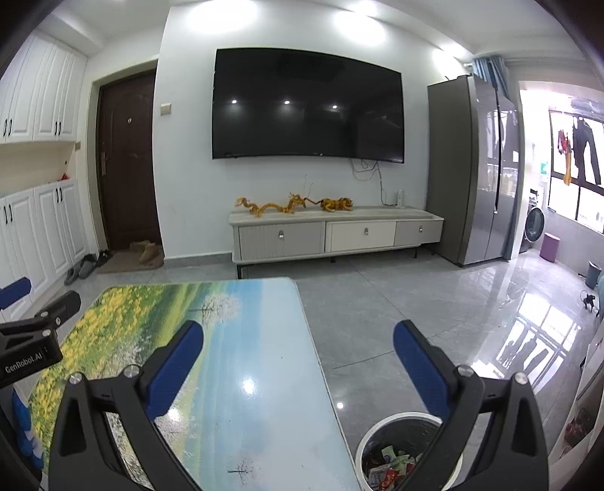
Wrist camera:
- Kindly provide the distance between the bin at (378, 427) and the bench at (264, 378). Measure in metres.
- 0.3 m
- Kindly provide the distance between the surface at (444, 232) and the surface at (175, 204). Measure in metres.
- 2.3 m
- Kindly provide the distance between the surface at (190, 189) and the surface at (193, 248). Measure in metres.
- 0.5 m
